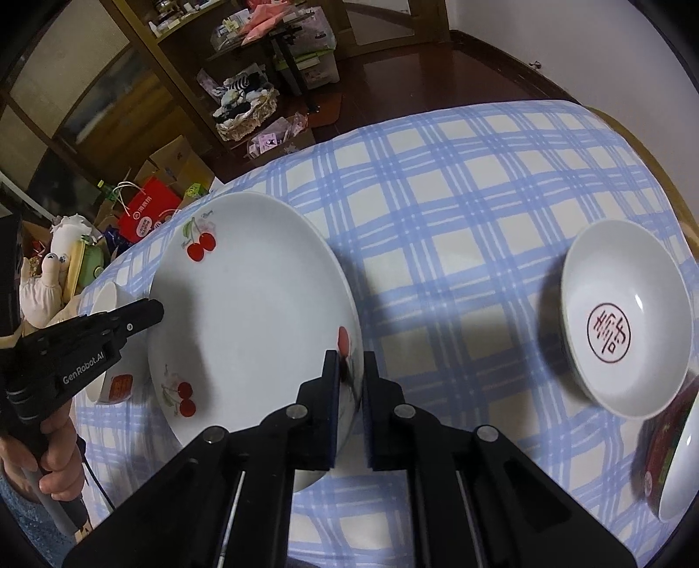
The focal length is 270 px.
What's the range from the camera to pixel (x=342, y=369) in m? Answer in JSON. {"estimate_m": 0.118}
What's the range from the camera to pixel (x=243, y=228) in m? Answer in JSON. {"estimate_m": 0.162}
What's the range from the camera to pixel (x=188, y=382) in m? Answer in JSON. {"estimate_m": 0.175}
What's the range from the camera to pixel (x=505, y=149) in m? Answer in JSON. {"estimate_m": 0.179}
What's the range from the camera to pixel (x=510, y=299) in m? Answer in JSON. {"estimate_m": 0.148}
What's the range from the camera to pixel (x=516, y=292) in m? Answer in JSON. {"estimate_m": 0.148}
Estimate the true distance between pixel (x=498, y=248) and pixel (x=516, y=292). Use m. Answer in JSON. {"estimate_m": 0.032}
